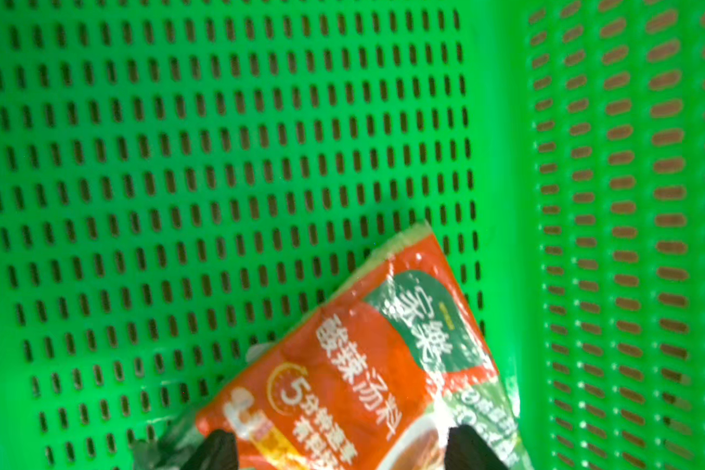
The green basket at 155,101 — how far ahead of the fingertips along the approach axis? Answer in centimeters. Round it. Roughly 7 cm
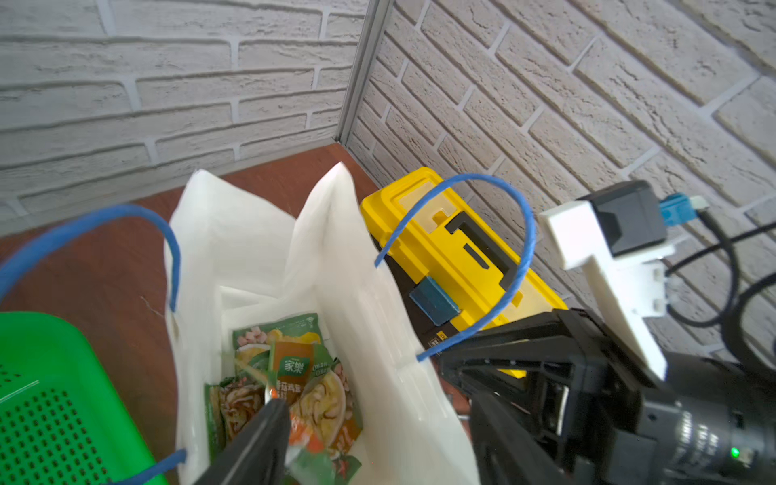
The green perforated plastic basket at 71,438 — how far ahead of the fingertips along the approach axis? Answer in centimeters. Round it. Roughly 10 cm
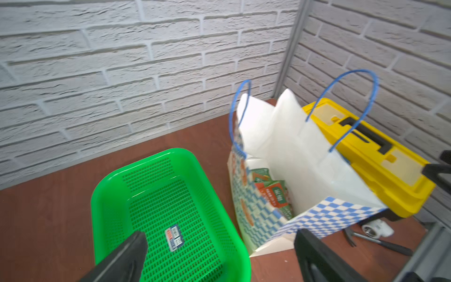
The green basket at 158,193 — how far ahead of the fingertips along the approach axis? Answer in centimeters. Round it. Roughly 30 cm
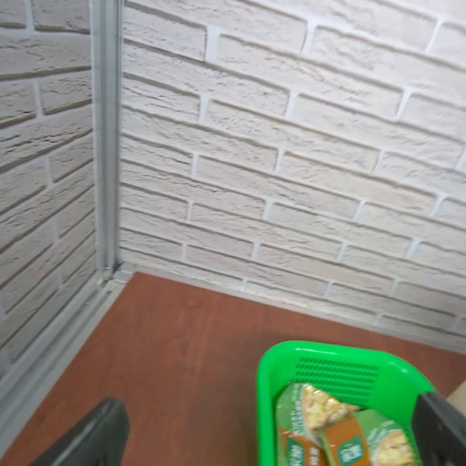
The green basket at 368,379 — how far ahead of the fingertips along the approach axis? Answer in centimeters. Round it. Roughly 26 cm
